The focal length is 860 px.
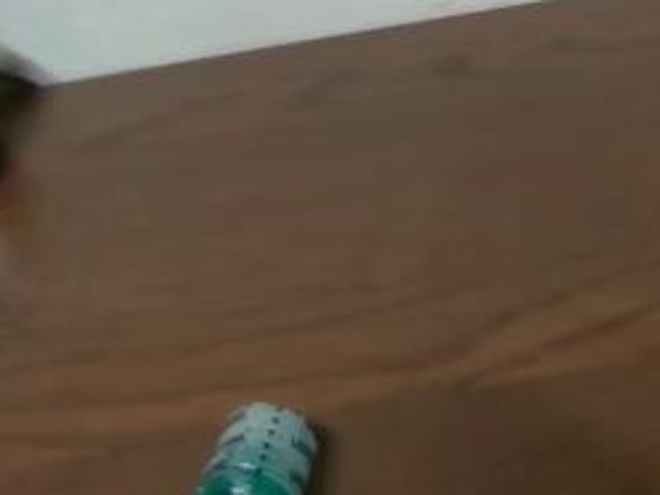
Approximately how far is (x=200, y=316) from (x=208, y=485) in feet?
0.393

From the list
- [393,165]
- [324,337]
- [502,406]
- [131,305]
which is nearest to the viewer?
[502,406]

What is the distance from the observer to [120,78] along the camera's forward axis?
23.41 inches

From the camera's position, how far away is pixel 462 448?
30.4 cm

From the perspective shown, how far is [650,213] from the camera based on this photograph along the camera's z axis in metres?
0.386

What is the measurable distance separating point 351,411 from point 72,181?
0.248m

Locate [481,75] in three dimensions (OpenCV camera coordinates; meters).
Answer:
(0.092, -0.105, 0.512)

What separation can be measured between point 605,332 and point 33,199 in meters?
0.316

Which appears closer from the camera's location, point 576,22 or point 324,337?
point 324,337

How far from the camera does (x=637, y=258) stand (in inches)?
14.32

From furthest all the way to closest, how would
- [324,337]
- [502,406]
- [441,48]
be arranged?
[441,48]
[324,337]
[502,406]

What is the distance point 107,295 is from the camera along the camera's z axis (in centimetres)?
40.5

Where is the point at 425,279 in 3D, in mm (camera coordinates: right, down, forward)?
(42, 13, 376)

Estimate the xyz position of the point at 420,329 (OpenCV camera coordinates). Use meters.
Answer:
(0.037, 0.033, 0.353)

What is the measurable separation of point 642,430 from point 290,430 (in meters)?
0.120

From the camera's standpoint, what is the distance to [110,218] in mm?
457

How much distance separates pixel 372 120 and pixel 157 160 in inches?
4.95

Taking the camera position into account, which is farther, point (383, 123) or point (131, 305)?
point (383, 123)

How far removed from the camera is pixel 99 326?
387mm

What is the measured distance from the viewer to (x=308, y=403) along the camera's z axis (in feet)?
1.092

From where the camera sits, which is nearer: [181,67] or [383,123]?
[383,123]

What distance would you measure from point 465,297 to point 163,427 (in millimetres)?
131

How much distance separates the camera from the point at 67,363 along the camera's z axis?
37.2cm
